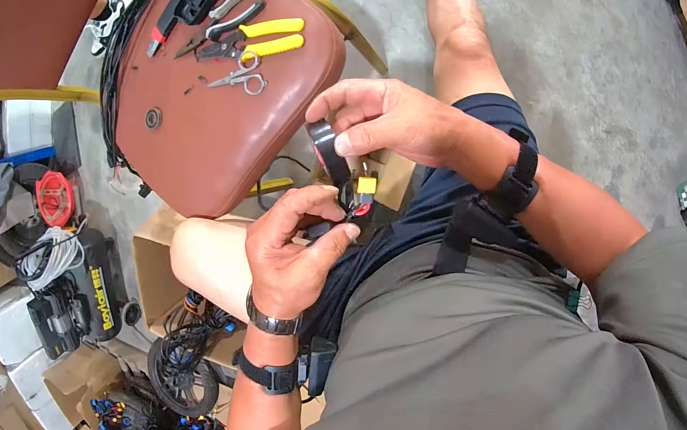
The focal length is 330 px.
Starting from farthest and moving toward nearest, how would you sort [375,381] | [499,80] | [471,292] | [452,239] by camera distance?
[499,80] > [452,239] > [471,292] > [375,381]

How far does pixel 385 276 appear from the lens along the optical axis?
0.372 metres

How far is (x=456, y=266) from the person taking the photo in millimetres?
326

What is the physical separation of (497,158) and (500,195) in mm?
37

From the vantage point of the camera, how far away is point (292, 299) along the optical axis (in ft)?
0.918

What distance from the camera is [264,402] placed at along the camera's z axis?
0.985 feet

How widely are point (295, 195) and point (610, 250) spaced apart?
0.285 metres

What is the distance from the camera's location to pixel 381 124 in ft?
0.863

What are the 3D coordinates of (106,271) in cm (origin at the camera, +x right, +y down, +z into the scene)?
(-102.0, 23.1, 111.8)

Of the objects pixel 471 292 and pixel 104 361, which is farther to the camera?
pixel 104 361

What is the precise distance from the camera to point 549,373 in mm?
144

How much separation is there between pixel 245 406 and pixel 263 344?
0.280 feet

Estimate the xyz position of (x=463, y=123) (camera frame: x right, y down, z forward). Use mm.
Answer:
(105, -81, 267)

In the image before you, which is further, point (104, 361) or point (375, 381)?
point (104, 361)

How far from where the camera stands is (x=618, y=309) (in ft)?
0.597

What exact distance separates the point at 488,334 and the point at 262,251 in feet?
0.612

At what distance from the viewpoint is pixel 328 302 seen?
0.454 metres

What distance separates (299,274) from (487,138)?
0.662ft

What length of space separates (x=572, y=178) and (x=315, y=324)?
1.235ft

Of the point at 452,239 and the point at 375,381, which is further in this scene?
the point at 452,239

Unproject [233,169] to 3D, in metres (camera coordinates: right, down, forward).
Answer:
(-0.156, -0.065, 0.442)

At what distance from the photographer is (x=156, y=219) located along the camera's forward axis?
0.777 m

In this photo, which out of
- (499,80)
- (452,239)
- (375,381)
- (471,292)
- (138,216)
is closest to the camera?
(375,381)
